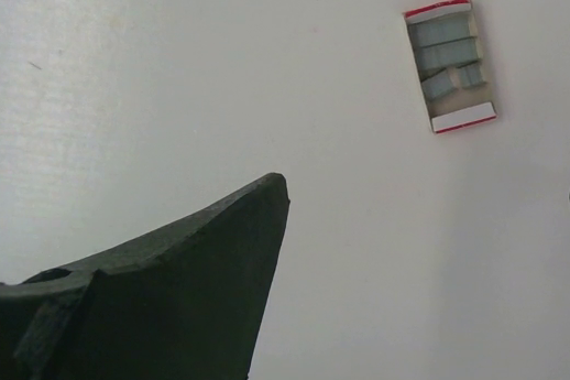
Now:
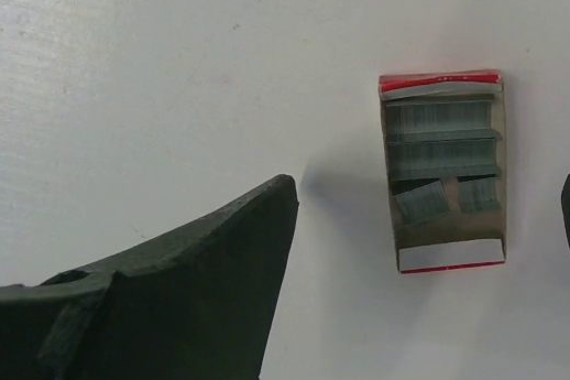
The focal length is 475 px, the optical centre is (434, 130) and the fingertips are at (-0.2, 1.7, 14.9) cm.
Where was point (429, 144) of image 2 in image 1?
[437, 46]
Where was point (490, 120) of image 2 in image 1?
[469, 27]
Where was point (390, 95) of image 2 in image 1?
[410, 20]
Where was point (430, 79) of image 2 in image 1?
[430, 6]
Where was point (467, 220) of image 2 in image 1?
[467, 93]
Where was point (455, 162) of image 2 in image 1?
[453, 55]
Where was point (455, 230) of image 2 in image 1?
[461, 100]
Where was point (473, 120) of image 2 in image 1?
[459, 28]
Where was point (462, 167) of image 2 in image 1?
[458, 58]
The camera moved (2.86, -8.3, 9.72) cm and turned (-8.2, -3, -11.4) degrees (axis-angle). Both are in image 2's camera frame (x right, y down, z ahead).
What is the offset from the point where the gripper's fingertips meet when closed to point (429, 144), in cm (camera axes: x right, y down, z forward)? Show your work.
Match in image 1: (437, 46)
Lens distortion: small
Without the rotation = (437, 46) rotated by (8.2, 3, 11.4) degrees = (486, -21)
Disparity in y = -21 - 144 = -165 px
Pixels from centre = -21 - 130 = -151 px
Depth = (focal length · move down - pixels from centre · move ahead) / disparity = (475 · (-8.3) - (-151) · 9.72) / (-165) = (-3942.5 - (-1467.72)) / (-165) = -2474.78 / (-165) = 15.0 cm
Right of the camera = (x - centre x) · depth / focal length = (429 - 434) · 15.0 / 475 = -0.2 cm
Down from the camera = (y - centre y) · depth / focal length = (144 - 130) · 15.0 / 475 = 0.4 cm
Offset = (right, down, depth) - fingertips = (-0.2, 0.4, 15.0) - (-0.2, 1.7, 14.9) = (0.0, -1.3, 0.1) cm
Between the fingers? maybe
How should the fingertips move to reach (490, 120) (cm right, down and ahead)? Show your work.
Match in image 1: (469, 27)
Lens distortion: small
Without the rotation = (469, 27) rotated by (8.2, 3, 11.4) degrees = (524, -35)
Disparity in y = -35 - 120 = -155 px
Pixels from centre = -35 - 130 = -165 px
Depth = (focal length · move down - pixels from centre · move ahead) / disparity = (475 · (-8.3) - (-165) · 9.72) / (-155) = (-3942.5 - (-1603.8)) / (-155) = -2338.7 / (-155) = 15.1 cm
Right of the camera = (x - centre x) · depth / focal length = (490 - 434) · 15.1 / 475 = 1.8 cm
Down from the camera = (y - centre y) · depth / focal length = (120 - 130) · 15.1 / 475 = -0.3 cm
Offset = (right, down, depth) - fingertips = (1.8, -0.3, 15.1) - (-0.2, 1.7, 14.9) = (2.0, -2.0, 0.2) cm
Between the fingers? no
